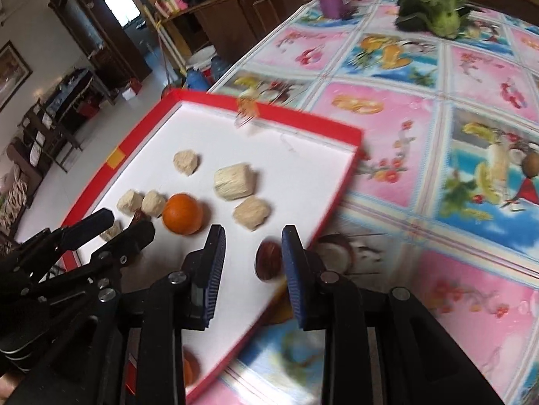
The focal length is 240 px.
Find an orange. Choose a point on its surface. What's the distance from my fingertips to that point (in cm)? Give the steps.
Where the fingertips would meet: pixel (255, 235), depth ≈ 12.9 cm
Orange: pixel (182, 214), depth ≈ 16.8 cm
Forward = object depth - fingertip depth = 16.8 - 12.9 = 3.9 cm
Right of the fingertips ≈ -5.2 cm
Down from the fingertips ≈ -0.4 cm
Distance = sqrt(forward^2 + right^2 + down^2) = sqrt(3.9^2 + (-5.2)^2 + (-0.4)^2) = 6.5 cm
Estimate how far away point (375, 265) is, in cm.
12.8
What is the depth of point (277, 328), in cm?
12.7
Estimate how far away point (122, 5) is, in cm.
360.4
